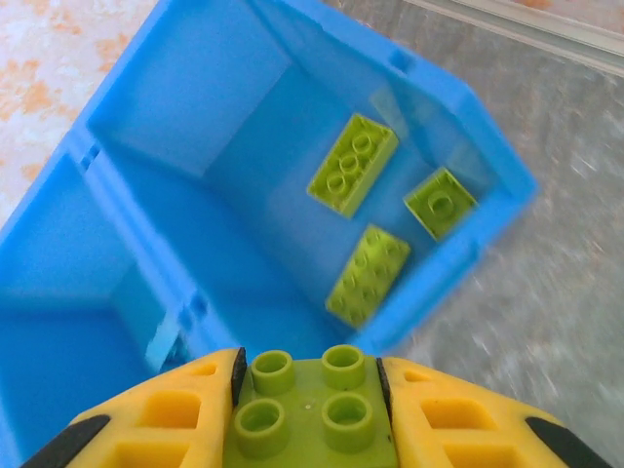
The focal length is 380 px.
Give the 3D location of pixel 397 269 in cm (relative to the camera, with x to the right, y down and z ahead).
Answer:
(5.2, 2.5, 24.2)

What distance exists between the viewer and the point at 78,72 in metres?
0.360

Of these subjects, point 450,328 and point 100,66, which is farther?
point 100,66

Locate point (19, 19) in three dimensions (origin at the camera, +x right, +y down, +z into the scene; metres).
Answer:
(-0.243, -0.173, 0.310)

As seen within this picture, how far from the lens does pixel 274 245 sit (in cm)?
29.7

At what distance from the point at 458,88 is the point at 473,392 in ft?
0.386

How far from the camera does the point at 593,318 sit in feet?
0.671

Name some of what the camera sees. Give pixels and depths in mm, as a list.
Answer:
- lime green brick (322, 419): 65 mm
- blue bin (459, 107): 148 mm
- table (546, 322): 213 mm

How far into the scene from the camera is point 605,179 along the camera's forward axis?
0.214m

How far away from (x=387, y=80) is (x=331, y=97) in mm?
128

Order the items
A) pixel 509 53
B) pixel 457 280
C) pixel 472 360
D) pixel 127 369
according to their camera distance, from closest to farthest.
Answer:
pixel 457 280
pixel 472 360
pixel 509 53
pixel 127 369

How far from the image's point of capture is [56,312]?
31.1 centimetres

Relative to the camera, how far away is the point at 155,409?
0.065m

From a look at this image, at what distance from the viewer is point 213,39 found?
265 millimetres

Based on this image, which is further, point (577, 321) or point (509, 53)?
point (509, 53)

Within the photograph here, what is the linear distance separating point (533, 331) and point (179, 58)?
11.18 inches

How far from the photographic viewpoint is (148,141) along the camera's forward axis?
0.933ft

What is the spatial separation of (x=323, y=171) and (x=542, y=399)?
0.189 metres
